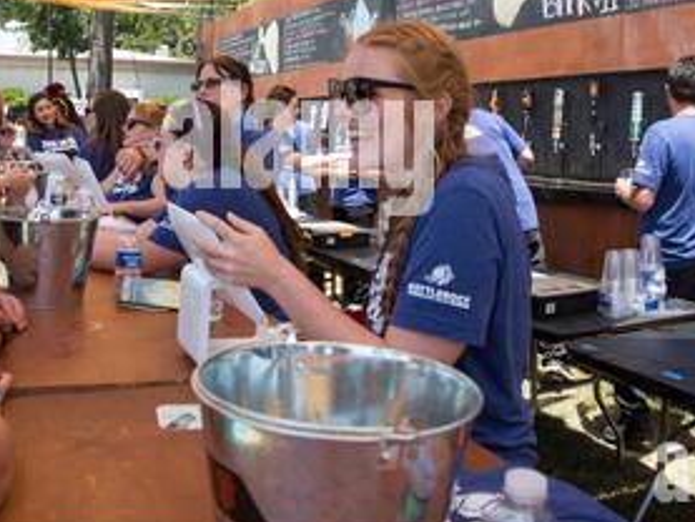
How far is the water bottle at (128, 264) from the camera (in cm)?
268.0
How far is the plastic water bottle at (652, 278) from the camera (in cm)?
353.1
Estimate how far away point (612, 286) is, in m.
3.44
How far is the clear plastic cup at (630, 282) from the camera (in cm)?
342.0
